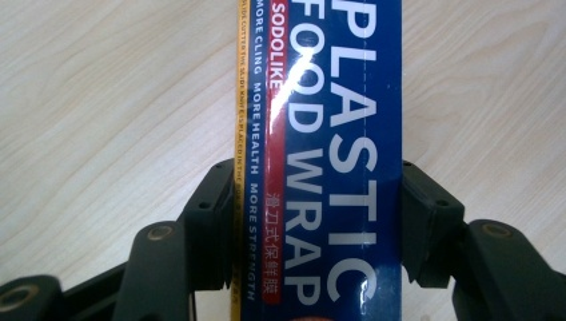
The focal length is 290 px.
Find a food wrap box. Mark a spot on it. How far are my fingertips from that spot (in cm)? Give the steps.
Where the fingertips would meet: at (307, 179), depth: about 11.4 cm
Food wrap box: at (317, 161), depth: about 8.2 cm
Ahead = object depth - fingertip depth = 8.2 - 11.4 = -3.2 cm
Right of the fingertips: about 0.0 cm
Down from the fingertips: about -0.7 cm
Straight-line distance = sqrt(ahead^2 + right^2 + down^2) = sqrt((-3.2)^2 + 0.0^2 + (-0.7)^2) = 3.3 cm
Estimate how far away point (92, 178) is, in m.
0.176
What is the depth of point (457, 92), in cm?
19.6
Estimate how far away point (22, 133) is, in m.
0.173
